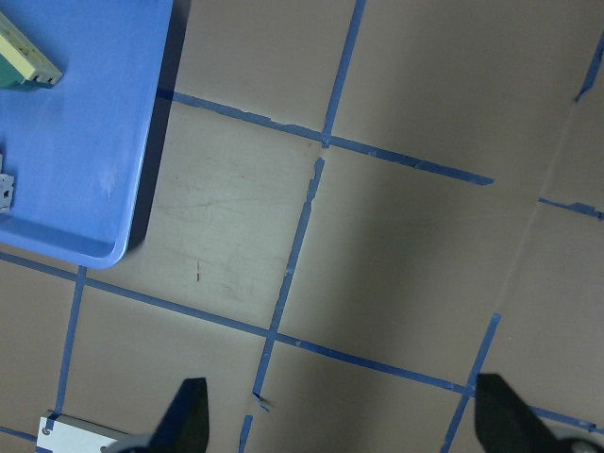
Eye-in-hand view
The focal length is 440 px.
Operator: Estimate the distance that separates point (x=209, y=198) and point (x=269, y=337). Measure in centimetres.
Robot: 17.9 cm.
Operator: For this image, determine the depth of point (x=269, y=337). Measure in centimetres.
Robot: 52.4 cm.
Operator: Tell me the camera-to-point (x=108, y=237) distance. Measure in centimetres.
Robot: 51.3 cm.
